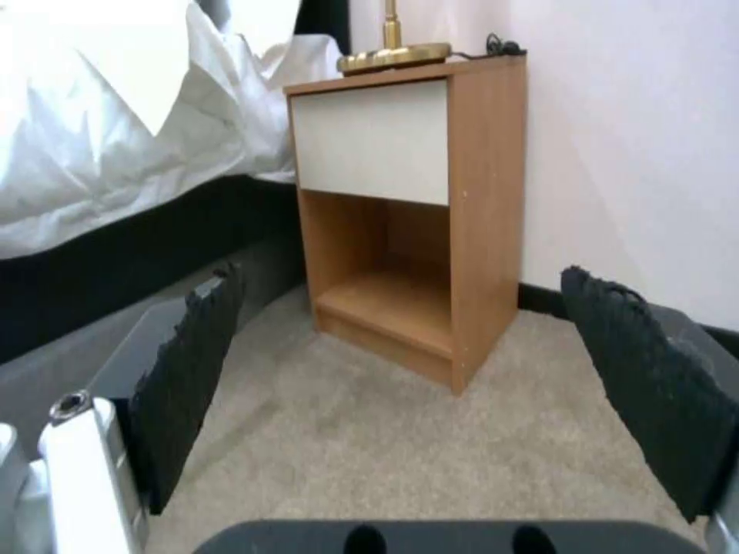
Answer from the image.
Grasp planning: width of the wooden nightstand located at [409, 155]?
About 19.4 in, judging by the image.
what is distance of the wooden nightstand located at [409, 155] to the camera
Roughly 25.0 in.
